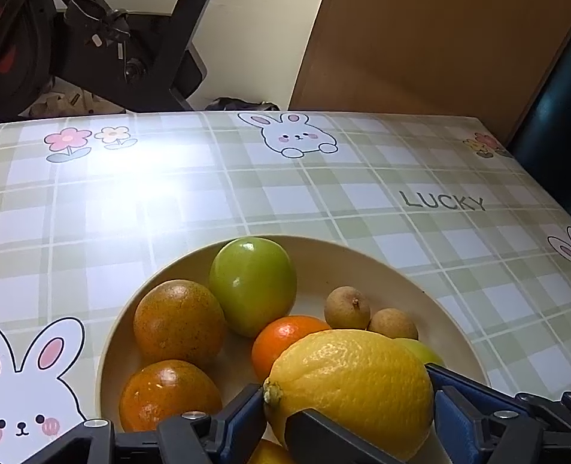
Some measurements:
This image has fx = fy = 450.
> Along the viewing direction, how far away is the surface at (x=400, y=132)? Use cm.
~45.5 cm
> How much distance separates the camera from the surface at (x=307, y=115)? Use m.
~0.445 m
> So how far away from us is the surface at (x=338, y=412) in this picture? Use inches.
~5.2 in
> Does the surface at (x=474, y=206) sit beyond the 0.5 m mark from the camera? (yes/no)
No
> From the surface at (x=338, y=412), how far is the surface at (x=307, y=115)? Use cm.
~35.8 cm
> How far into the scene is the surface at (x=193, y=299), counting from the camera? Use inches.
~7.6 in
